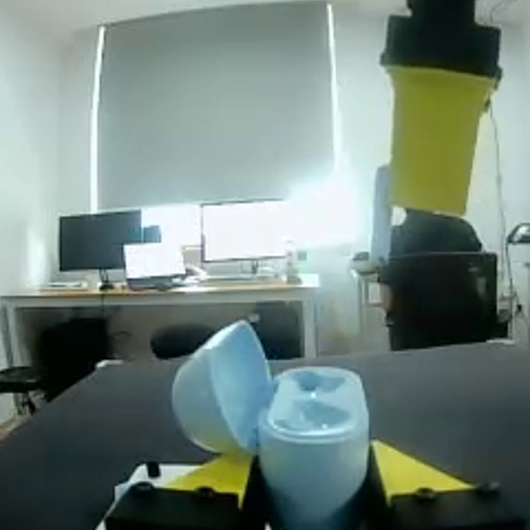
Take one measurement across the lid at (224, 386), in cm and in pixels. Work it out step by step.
Physical size: about 2.5 cm
Opposite edges: (173, 386), (270, 386)
Size in the image = 270 - 173 = 97 px
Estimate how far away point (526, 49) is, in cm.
267.9
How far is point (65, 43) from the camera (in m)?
2.63
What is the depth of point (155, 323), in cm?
256.5
